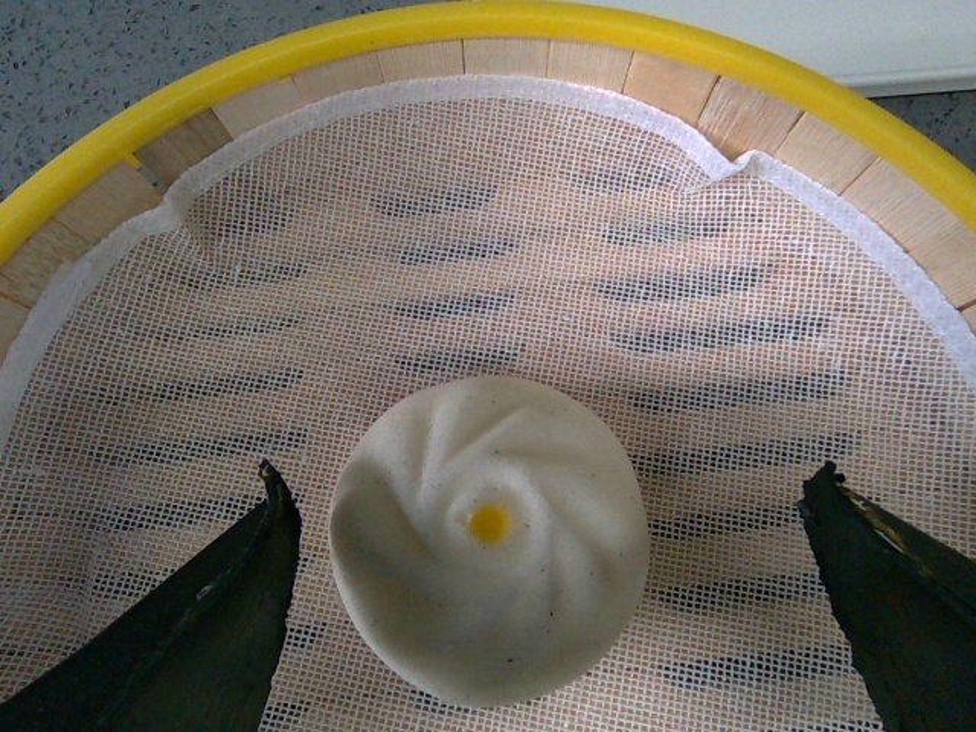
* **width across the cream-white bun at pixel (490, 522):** 5.1 cm
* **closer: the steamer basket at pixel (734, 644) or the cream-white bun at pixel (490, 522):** the cream-white bun
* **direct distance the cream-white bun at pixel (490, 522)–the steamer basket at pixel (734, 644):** 6.2 cm
